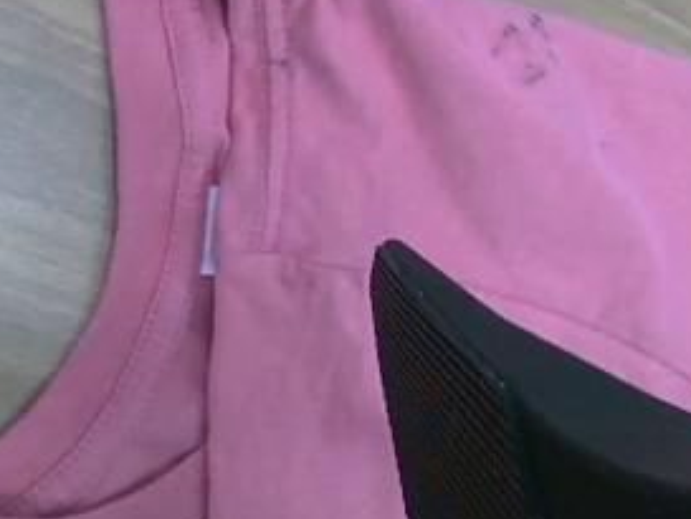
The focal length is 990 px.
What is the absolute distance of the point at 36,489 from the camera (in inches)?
9.96

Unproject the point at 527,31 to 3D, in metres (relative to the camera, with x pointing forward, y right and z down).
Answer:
(0.307, 0.055, -0.070)

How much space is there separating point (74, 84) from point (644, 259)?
18.0cm

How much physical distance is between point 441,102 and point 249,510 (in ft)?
0.41

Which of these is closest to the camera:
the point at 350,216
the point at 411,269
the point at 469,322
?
the point at 469,322

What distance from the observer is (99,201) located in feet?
0.87

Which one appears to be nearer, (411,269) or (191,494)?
(411,269)

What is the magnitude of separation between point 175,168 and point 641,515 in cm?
21.9

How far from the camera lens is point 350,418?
0.958 ft

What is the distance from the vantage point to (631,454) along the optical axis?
76 millimetres

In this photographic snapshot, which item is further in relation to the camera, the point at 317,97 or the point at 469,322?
the point at 317,97

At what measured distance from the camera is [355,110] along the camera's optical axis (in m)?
0.28

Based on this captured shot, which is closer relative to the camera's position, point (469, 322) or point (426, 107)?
point (469, 322)

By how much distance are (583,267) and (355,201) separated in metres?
0.08

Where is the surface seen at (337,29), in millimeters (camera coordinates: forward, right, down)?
(274, -2, -64)

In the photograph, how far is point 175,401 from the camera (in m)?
0.27

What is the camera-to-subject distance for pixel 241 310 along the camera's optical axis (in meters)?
0.27

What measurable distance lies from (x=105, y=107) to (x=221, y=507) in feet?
0.37

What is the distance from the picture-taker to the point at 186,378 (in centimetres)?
27.1

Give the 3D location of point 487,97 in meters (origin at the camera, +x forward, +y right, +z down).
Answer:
(0.289, 0.040, -0.047)

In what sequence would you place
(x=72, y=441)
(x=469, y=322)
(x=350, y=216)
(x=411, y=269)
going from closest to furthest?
(x=469, y=322) < (x=411, y=269) < (x=72, y=441) < (x=350, y=216)

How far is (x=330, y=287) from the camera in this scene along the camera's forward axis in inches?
11.14
